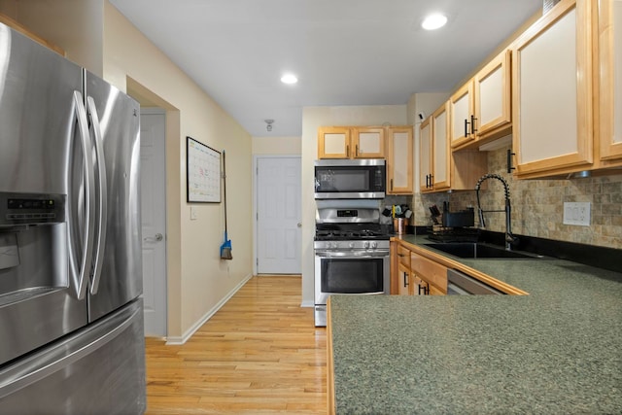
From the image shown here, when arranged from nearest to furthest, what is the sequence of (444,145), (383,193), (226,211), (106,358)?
(106,358)
(444,145)
(383,193)
(226,211)

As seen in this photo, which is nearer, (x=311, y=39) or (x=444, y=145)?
(x=311, y=39)

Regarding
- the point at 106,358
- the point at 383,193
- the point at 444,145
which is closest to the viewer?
the point at 106,358

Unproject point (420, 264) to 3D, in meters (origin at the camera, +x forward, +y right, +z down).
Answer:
(2.21, 0.78, 0.41)

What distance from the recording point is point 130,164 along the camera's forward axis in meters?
1.38

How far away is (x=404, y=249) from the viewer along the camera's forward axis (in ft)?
8.73

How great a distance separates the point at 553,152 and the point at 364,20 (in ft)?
4.36

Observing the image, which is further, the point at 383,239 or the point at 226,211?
the point at 226,211

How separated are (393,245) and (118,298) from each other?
2290mm

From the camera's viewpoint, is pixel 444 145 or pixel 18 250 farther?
pixel 444 145

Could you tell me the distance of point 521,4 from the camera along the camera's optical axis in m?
1.80

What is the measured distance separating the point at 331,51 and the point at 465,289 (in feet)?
6.11

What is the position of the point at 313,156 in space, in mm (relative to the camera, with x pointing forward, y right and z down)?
(3570, 28, -586)

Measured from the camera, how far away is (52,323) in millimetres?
983

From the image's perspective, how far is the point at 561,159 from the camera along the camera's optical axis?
1.22 m

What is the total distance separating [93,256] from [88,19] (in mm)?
1417

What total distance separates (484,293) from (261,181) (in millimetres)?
4162

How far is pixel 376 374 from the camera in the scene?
0.51 meters

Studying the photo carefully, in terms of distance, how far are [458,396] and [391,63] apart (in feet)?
8.46

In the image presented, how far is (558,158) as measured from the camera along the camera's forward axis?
4.06 feet

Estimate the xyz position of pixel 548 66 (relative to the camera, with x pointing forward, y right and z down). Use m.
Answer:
(1.30, 1.01, -0.60)

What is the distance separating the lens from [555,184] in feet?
5.70

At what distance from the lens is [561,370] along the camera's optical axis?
513 millimetres
